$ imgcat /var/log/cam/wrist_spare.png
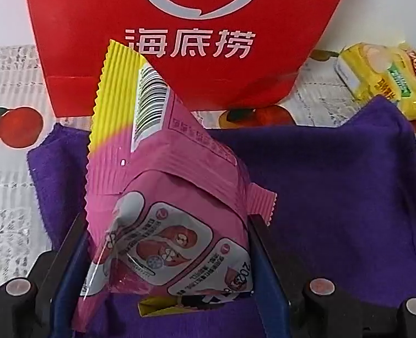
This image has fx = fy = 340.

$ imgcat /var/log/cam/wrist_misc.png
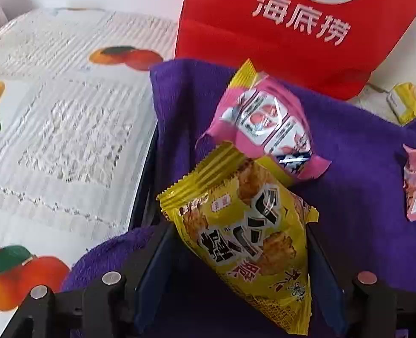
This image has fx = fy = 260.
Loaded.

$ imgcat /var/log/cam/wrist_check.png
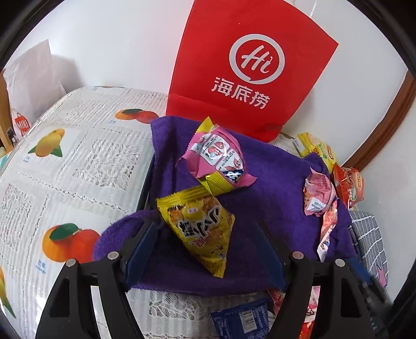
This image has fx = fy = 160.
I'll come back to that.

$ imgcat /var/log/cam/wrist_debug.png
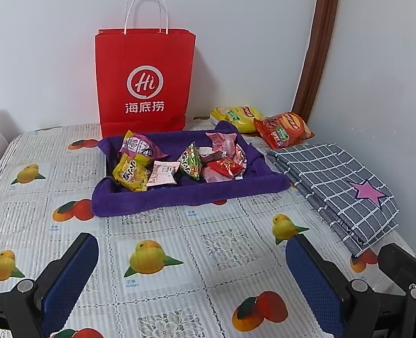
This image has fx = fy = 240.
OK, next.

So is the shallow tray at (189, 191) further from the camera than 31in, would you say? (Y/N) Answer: N.
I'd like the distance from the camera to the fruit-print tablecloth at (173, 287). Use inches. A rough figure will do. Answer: 11in or so.
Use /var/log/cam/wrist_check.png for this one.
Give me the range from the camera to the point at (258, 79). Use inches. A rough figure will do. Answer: I'd estimate 8in.
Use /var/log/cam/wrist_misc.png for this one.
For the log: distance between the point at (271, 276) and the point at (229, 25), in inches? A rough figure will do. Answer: Straight line: 9in.
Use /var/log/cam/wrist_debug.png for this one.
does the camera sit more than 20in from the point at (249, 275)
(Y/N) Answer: N.
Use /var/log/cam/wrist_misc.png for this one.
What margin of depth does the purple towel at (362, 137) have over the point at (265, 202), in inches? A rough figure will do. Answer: Just about 6in.
